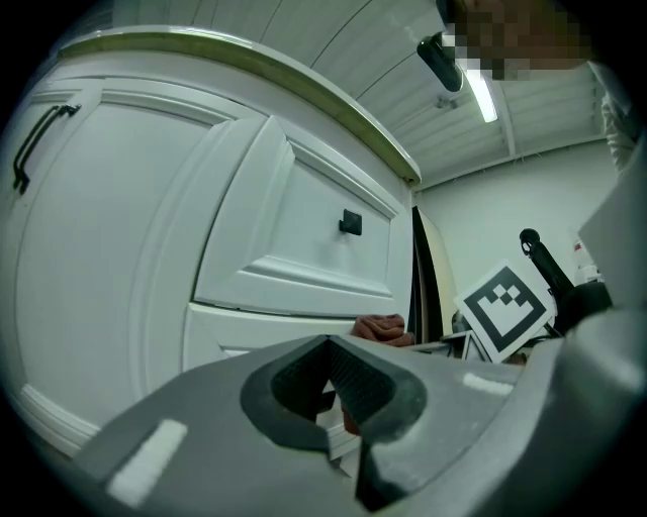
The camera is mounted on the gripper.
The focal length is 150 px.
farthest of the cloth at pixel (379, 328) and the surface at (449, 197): The surface at (449, 197).
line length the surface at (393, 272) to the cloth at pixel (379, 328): 12.2 cm.
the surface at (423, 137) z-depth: 169.3 cm.
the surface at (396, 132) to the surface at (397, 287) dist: 265.4 cm.
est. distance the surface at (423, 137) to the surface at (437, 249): 171.9 cm.
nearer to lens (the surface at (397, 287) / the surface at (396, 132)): The surface at (397, 287).
